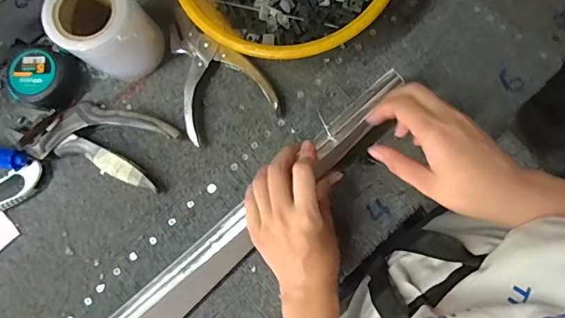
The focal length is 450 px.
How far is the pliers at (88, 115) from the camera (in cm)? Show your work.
Edges: (8, 131), (181, 135)
Real size across the line of sight ≈ 18.1 cm
Size in the image = √((181 − 8)² + (135 − 131)²) = 173 px
Distance from the camera = focal length × real size / size in the image = 450 × 18.1 / 173 = 47.1 cm
